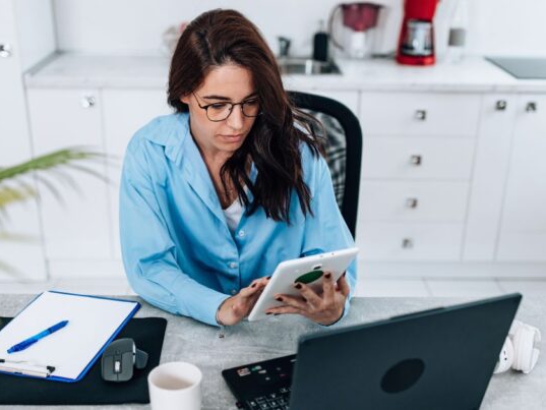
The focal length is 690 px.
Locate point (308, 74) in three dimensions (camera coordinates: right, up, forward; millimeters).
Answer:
(148, 540, 2870)

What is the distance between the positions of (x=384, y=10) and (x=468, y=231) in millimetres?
1054

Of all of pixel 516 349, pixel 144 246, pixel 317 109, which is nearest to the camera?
pixel 516 349

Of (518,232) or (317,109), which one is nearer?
(317,109)

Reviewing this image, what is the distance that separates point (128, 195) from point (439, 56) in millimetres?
2110

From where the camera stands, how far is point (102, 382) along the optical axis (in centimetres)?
116

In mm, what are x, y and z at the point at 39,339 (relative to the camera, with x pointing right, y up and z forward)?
(-426, -245, 1260)

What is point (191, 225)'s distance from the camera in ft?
5.02

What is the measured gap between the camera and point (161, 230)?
4.72 ft

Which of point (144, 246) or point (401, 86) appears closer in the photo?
point (144, 246)

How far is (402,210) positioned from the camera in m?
2.89

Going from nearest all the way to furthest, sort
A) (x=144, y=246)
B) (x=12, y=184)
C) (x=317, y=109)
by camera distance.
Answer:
(x=12, y=184) < (x=144, y=246) < (x=317, y=109)

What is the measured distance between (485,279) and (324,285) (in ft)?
6.60

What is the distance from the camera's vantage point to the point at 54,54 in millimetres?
3052

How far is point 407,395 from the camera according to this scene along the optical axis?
38.6 inches

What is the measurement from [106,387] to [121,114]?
5.61 ft

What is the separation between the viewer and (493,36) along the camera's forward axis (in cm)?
318

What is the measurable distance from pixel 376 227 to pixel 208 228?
1.51 meters

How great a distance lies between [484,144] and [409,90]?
396mm

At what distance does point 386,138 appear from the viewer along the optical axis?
2.76 meters

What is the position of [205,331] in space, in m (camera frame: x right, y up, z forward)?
(-0.13, -0.24, 1.33)

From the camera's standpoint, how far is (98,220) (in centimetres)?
286
